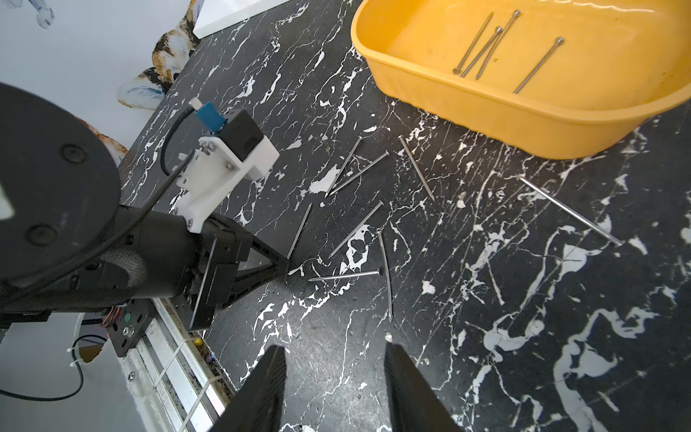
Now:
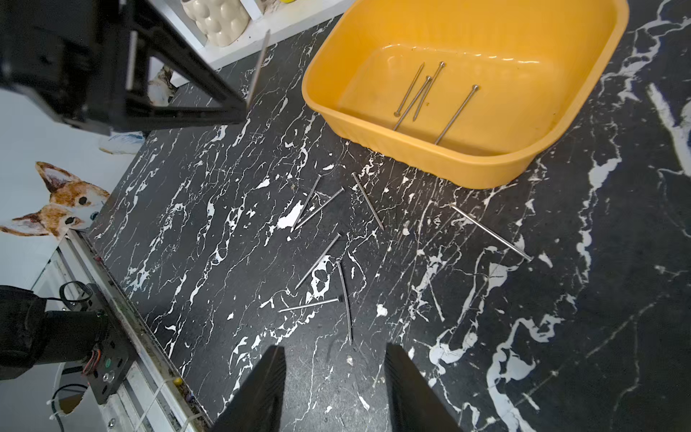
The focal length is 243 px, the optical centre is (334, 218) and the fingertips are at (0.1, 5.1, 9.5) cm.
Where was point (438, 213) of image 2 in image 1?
[502, 185]
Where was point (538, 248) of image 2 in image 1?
[629, 231]
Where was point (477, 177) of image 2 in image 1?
[556, 141]
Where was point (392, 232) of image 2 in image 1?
[444, 204]
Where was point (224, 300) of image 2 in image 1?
[249, 264]
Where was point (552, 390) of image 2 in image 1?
[636, 391]
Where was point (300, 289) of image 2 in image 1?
[334, 259]
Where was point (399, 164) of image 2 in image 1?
[456, 128]
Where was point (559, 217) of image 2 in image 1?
[660, 197]
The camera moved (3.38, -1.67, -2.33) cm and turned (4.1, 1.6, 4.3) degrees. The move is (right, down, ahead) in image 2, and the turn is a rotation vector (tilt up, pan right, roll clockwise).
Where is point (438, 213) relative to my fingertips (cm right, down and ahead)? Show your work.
Same point in image 1: (502, 185)
Lens distortion: small
Corrected for the turn = (502, 185) rotated by (-4.1, -1.6, -4.3) degrees = (489, 191)
Shift in x = 489 − 438 = 51 px
Pixels from centre = 489 − 334 = 155 px
Depth = (focal length × move right − pixels from centre × move ahead) / shift = (243 × 3.38 − 155 × (-2.33)) / 51 = (821.34 − (-361.15)) / 51 = 1182.49 / 51 = 23.2 cm
Right of the camera = (x − centre x) × depth / focal length = (438 − 334) × 23.2 / 243 = 9.9 cm
Down from the camera = (y − centre y) × depth / focal length = (213 − 218) × 23.2 / 243 = -0.5 cm
Offset = (right, down, depth) − fingertips = (9.9, -0.5, 23.2) − (0.1, 5.1, 9.5) = (9.8, -5.6, 13.7) cm
Is that point where the fingertips would close? no
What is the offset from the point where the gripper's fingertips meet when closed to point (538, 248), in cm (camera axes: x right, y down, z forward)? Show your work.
Same point in image 1: (629, 231)
Lens distortion: small
Corrected for the turn = (629, 231) rotated by (-4.1, -1.6, -4.3) degrees = (614, 226)
Shift in x = 614 − 538 = 76 px
Pixels from centre = 614 − 334 = 280 px
Depth = (focal length × move right − pixels from centre × move ahead) / shift = (243 × 3.38 − 280 × (-2.33)) / 76 = (821.34 − (-652.4)) / 76 = 1473.74 / 76 = 19.4 cm
Right of the camera ≈ 16.4 cm
Down from the camera ≈ 2.2 cm
Offset = (right, down, depth) − fingertips = (16.4, 2.2, 19.4) − (0.1, 5.1, 9.5) = (16.3, -2.9, 9.9) cm
Is that point where the fingertips would close? no
